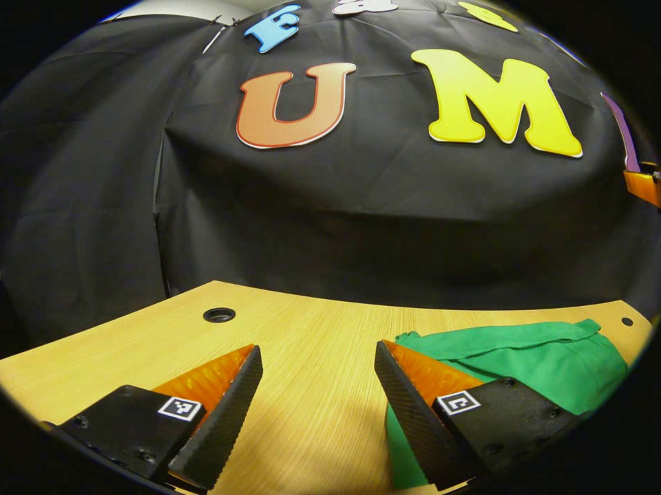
<question>Which is further into the scene, the wooden desk at x=308, y=412 or the spot at pixel x=147, y=340? Answer in JSON.</question>
<answer>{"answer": "spot at pixel x=147, y=340"}</answer>
<question>How far is the spot at pixel x=426, y=337 to the wooden desk at x=308, y=412? Give it in meters. Answer in JSON.</question>
<answer>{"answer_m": 0.20}</answer>
<question>Could you check if the spot at pixel x=325, y=270 is closer to the camera than 0.27 metres? Answer in JSON.</question>
<answer>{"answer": false}</answer>
<question>Is the spot at pixel x=204, y=117 nearer to the camera than the spot at pixel x=372, y=331, or the other way round? Answer in JSON.</question>
<answer>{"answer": "spot at pixel x=372, y=331"}</answer>
<question>what is distance between the spot at pixel x=217, y=289 and the spot at pixel x=241, y=288
Give it in meters. Answer in JSON.</question>
<answer>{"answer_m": 0.05}</answer>
<question>quick q: the spot at pixel x=217, y=289 farther from cam than the spot at pixel x=426, y=337? Answer in JSON.</question>
<answer>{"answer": true}</answer>
<question>How far is the spot at pixel x=147, y=340 from the spot at pixel x=204, y=117? Give it in meters. Answer in JSON.</question>
<answer>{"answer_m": 0.62}</answer>
<question>I want to know how far the spot at pixel x=241, y=288 is from the camera. Give it in meters. Answer in JSON.</question>
<answer>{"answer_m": 0.45}</answer>
